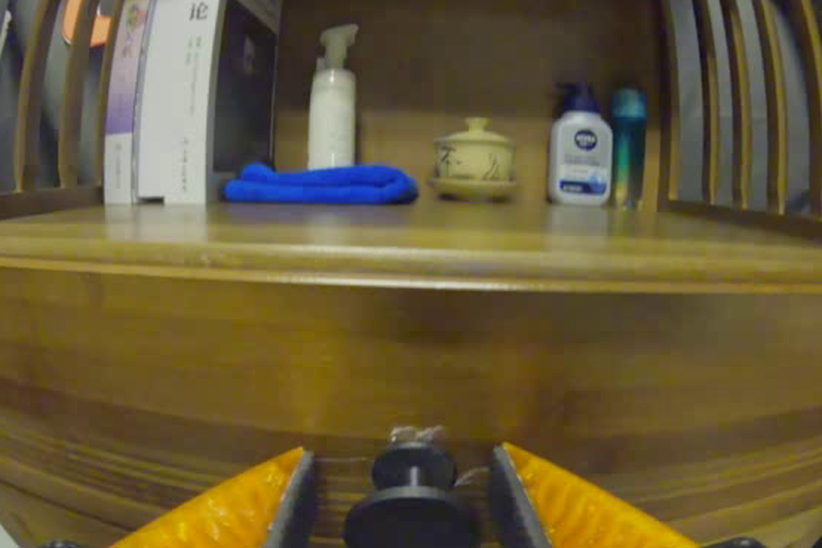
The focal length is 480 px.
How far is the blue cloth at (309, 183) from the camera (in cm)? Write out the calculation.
Real size ≈ 13.6 cm
Edges: (226, 183), (414, 185)
Size in the image = √((414 − 226)² + (185 − 183)²) = 188 px
Depth = focal length × real size ÷ size in the image = 480 × 13.6 ÷ 188 = 34.7 cm
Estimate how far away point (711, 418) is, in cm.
14.2
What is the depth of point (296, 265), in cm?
13.8
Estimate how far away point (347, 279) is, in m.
0.13
